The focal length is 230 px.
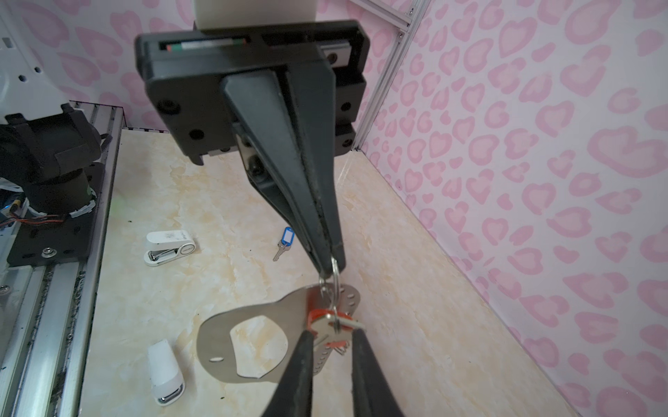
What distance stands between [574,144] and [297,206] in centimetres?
62.5

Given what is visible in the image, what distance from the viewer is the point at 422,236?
66.6 centimetres

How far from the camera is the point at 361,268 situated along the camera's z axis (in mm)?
498

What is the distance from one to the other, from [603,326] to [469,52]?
633 mm

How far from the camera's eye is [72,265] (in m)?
0.315

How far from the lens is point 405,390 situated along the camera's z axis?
1.182ft

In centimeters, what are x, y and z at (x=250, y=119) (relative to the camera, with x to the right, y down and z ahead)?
(-3.1, -3.2, 8.8)

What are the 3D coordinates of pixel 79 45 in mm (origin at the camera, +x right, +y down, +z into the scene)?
(-514, -314, 477)

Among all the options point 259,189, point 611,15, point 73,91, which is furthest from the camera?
point 73,91

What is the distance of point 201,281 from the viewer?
361 mm

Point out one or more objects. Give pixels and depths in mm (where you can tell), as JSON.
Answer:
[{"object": "orange key", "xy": [327, 327], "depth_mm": 109}, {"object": "keyring", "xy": [287, 237]}]

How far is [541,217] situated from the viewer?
504 mm

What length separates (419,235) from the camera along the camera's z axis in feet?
2.178

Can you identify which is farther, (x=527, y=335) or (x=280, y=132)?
(x=527, y=335)

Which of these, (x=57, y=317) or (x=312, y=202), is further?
(x=57, y=317)

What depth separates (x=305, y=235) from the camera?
0.316 ft

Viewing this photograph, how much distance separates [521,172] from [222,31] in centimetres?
64.2

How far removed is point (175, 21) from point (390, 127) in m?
0.646
